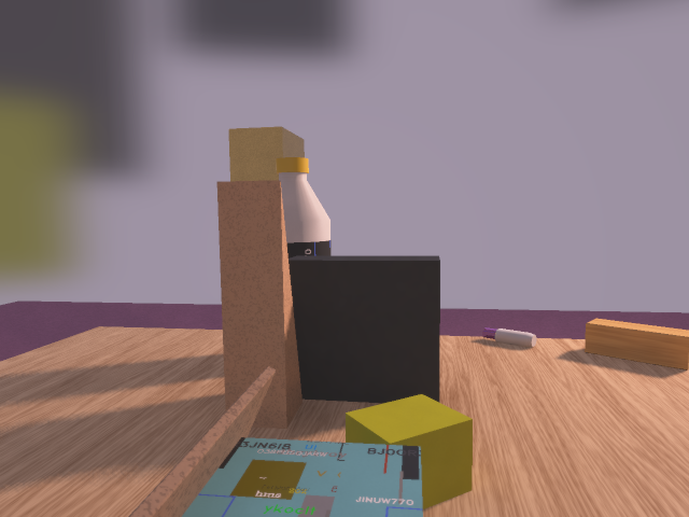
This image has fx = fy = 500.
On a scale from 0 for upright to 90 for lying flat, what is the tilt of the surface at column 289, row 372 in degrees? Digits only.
0
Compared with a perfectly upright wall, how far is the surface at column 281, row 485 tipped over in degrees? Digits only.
90
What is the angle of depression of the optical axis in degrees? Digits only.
5
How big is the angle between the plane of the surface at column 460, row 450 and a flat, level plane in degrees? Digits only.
90
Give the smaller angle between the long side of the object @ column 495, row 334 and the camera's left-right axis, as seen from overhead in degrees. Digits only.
41
